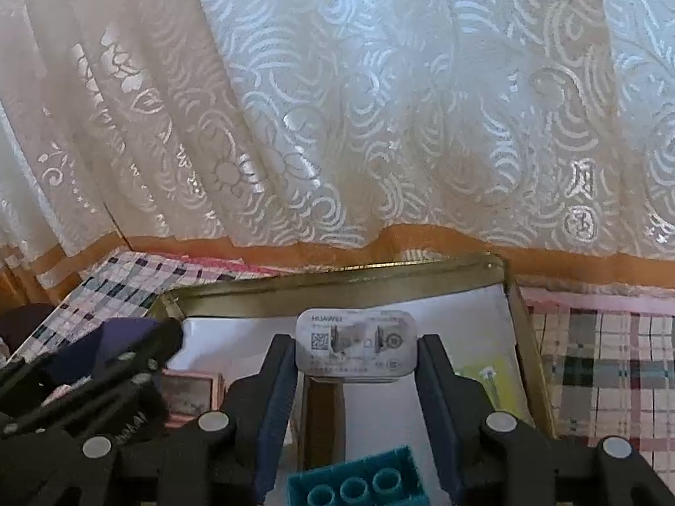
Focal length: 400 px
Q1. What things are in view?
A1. Gripper, white charger, tray, toy bricks, plaid cloth, curtain

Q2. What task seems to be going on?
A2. Picking up or placing a white charger

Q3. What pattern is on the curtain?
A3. The curtain has shiny swirls and floral shapes.

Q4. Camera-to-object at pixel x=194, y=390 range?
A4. Approximately 221 mm.

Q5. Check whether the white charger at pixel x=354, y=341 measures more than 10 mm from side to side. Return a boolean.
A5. true

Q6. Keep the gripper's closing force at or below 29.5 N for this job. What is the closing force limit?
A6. 29.5 N

